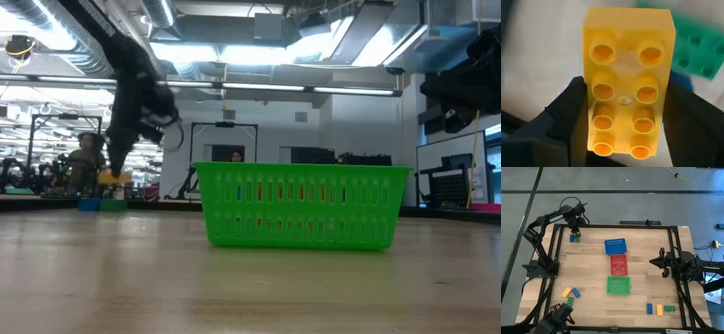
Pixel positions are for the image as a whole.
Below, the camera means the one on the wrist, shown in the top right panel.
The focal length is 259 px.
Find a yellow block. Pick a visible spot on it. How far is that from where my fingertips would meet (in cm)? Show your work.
Where the fingertips would meet: at (628, 90), depth ≈ 11.0 cm
Yellow block: at (628, 82), depth ≈ 9.5 cm
Ahead = object depth - fingertip depth = 9.5 - 11.0 = -1.5 cm
Right of the fingertips ≈ -0.1 cm
Down from the fingertips ≈ -0.5 cm
Straight-line distance = sqrt(ahead^2 + right^2 + down^2) = sqrt((-1.5)^2 + (-0.1)^2 + (-0.5)^2) = 1.6 cm
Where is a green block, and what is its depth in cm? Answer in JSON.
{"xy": [703, 47], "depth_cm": 15.5}
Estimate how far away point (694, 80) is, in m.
0.19
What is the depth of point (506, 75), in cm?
20.5
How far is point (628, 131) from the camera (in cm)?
10.5
